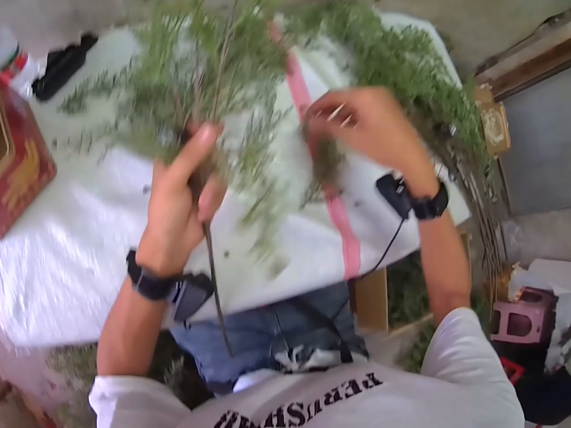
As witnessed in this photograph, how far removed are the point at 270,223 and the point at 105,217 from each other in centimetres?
22.9

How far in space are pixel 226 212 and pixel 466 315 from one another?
36.1 centimetres

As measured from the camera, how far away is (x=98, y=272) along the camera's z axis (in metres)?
0.300

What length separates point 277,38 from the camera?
370 mm

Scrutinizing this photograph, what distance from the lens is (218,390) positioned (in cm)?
49.4

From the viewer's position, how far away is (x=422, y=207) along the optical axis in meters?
0.281

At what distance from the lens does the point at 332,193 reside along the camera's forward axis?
0.399m

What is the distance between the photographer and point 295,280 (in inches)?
14.77

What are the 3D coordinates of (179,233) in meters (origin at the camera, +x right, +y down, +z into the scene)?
(-0.102, 0.020, 0.245)

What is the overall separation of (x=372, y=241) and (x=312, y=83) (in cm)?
26.5

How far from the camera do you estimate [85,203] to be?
11.73 inches

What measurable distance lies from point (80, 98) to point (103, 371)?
39.5 centimetres

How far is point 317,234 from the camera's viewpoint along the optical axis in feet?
1.231

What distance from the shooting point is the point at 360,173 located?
35.7cm

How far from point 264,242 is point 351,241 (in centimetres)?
13.0

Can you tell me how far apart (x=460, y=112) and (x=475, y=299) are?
1.342 metres

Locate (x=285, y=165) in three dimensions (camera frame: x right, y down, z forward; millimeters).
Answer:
(1, -69, 378)

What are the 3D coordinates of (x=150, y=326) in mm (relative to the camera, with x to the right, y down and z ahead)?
(-156, 134, 266)
